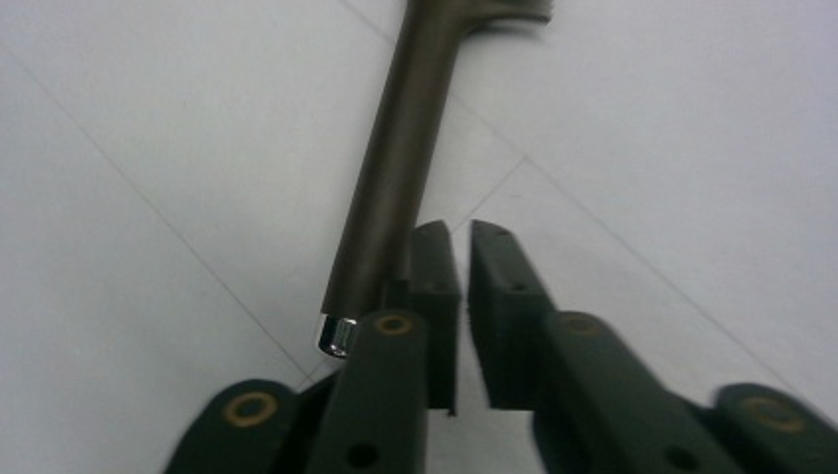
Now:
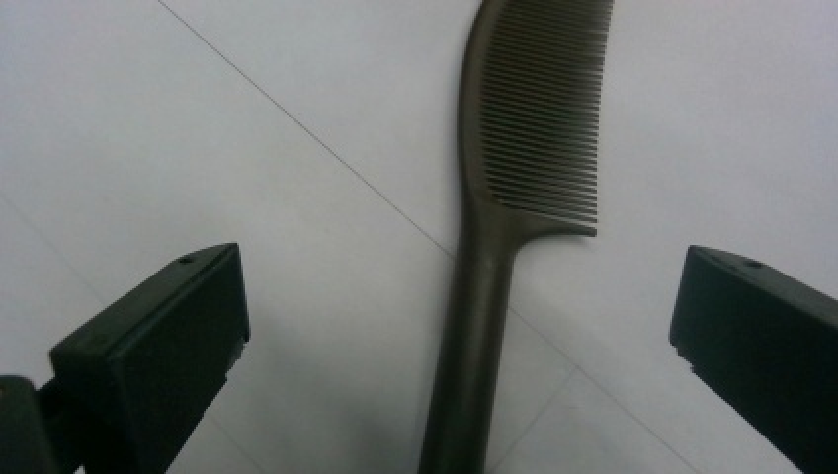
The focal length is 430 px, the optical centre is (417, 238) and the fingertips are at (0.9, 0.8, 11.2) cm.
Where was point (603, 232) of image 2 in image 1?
[559, 26]
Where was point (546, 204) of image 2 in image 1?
out of view
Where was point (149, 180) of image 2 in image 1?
out of view
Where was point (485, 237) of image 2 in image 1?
[429, 22]
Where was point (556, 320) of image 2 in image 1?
[504, 111]
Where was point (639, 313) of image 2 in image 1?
[594, 106]
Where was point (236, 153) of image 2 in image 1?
out of view
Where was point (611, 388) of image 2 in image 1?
[561, 178]
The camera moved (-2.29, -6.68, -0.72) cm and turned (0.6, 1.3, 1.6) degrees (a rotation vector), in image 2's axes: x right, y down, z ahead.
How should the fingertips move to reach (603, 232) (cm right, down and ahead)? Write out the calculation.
Same point in image 1: (559, 26)
Lens distortion: small
With the camera's turn undone = (559, 26) rotated by (-0.6, -1.3, -1.6) degrees = (542, 29)
Parallax in y = 29 − 232 = -203 px
Pixels from centre = 29 − 238 = -209 px
Depth = (focal length × move down − pixels from centre × move ahead) ÷ parallax = (430 × (-6.68) − (-209) × (-0.72)) ÷ (-203) = (-2872.4 − 150.48) ÷ (-203) = -3022.88 ÷ (-203) = 14.9 cm
Right of the camera = (x − centre x) × depth ÷ focal length = (603 − 417) × 14.9 ÷ 430 = 6.4 cm
Down from the camera = (y − centre y) × depth ÷ focal length = (232 − 238) × 14.9 ÷ 430 = -0.2 cm
From the fingertips = (right, down, depth) − fingertips = (6.4, -0.2, 14.9) − (0.9, 0.8, 11.2) = (5.5, -1.0, 3.7) cm
Is that point where the fingertips would close? no
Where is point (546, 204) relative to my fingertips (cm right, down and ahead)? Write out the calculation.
Same point in image 1: out of view, so can't triangulate
Depth ≈ 14.7 cm
Right of the camera = (x − centre x) × depth ÷ focal length = (546 − 417) × 14.7 ÷ 430 = 4.4 cm
Down from the camera = (y − centre y) × depth ÷ focal length = (204 − 238) × 14.7 ÷ 430 = -1.2 cm
From the fingertips = (right, down, depth) − fingertips = (4.4, -1.2, 14.7) − (0.9, 0.8, 11.2) = (3.5, -2.0, 3.5) cm
Is that point where the fingertips would close? no
